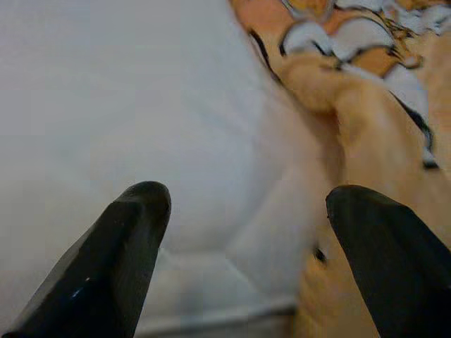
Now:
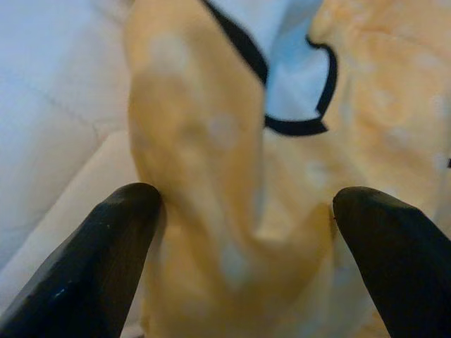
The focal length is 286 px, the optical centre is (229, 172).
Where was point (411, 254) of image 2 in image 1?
on the gripper
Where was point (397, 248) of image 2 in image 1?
on the gripper
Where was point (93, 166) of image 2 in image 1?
[278, 183]
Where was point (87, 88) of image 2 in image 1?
[266, 137]
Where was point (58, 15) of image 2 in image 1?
[239, 93]
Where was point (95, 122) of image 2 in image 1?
[274, 157]
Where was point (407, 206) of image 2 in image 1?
on the gripper
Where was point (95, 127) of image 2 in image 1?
[275, 160]
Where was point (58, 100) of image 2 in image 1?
[251, 143]
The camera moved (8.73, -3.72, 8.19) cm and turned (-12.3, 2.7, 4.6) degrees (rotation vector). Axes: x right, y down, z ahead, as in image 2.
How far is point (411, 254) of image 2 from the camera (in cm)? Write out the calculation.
In image 1: it moves with the camera, so can't triangulate
Depth by eye ≈ 6.5 cm
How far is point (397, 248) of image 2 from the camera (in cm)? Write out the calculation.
In image 1: it moves with the camera, so can't triangulate
Depth by eye ≈ 7.0 cm
